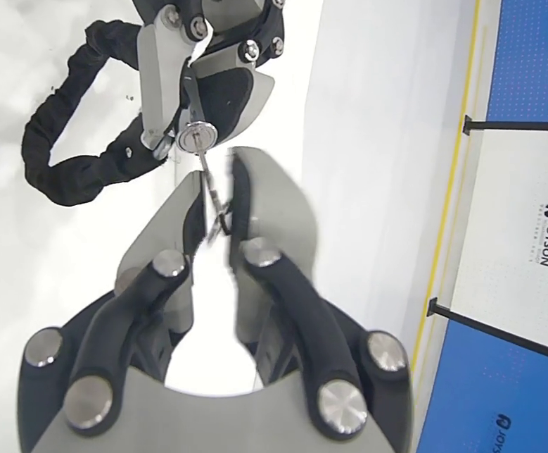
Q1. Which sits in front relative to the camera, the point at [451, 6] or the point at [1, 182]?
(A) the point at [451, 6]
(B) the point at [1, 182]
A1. B

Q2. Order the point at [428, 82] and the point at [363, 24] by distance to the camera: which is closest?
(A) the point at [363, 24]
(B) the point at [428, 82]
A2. A

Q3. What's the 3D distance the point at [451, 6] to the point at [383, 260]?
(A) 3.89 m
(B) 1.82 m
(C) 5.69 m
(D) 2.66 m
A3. B

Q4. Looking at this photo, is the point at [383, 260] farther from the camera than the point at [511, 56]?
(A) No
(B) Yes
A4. A

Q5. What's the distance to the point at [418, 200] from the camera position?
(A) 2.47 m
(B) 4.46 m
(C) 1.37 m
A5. A

